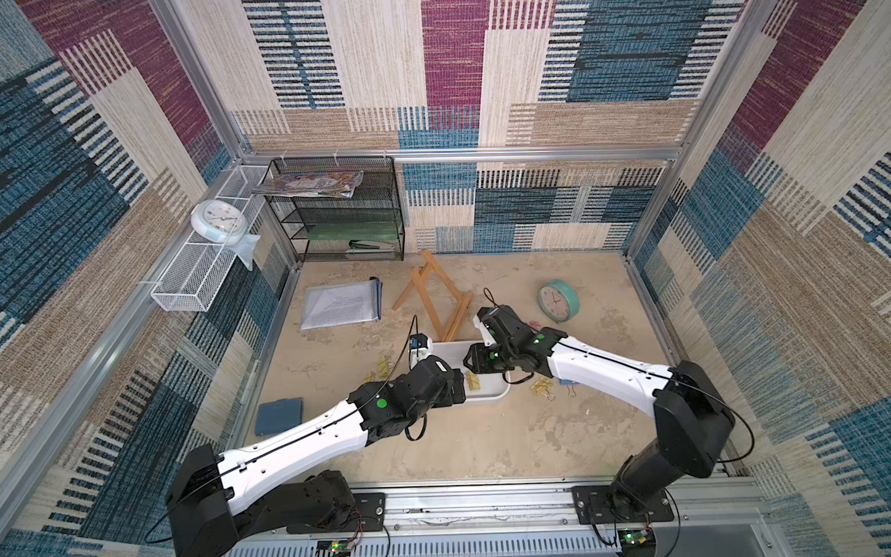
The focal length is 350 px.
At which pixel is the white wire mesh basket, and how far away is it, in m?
(223, 222), 0.768 m
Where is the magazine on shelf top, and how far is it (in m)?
(336, 184), 0.885 m
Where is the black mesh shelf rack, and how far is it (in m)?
(319, 228), 1.116 m
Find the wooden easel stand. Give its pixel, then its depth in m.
(418, 274), 0.874 m
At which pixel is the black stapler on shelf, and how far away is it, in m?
(356, 246), 1.131 m
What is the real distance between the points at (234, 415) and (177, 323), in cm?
31.6
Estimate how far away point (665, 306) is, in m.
1.09
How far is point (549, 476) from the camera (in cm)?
80.3
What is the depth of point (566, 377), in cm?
59.5
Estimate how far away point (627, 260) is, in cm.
123.9
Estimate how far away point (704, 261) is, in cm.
91.3
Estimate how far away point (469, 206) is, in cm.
111.6
